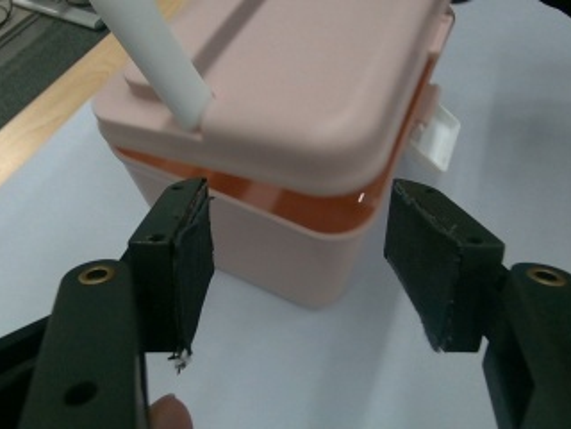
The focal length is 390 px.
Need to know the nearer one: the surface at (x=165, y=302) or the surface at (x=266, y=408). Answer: the surface at (x=165, y=302)
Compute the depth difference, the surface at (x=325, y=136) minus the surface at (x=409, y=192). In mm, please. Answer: 46 millimeters
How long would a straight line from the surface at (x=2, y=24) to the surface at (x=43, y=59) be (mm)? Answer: 323 millimeters
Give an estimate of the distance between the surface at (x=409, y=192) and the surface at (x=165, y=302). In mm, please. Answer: 66 millimeters
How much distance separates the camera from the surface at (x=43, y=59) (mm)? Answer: 1411 millimeters
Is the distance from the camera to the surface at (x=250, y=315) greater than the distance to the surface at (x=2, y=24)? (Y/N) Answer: N
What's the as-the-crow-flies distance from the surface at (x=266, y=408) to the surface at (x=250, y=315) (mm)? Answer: 64 millimeters
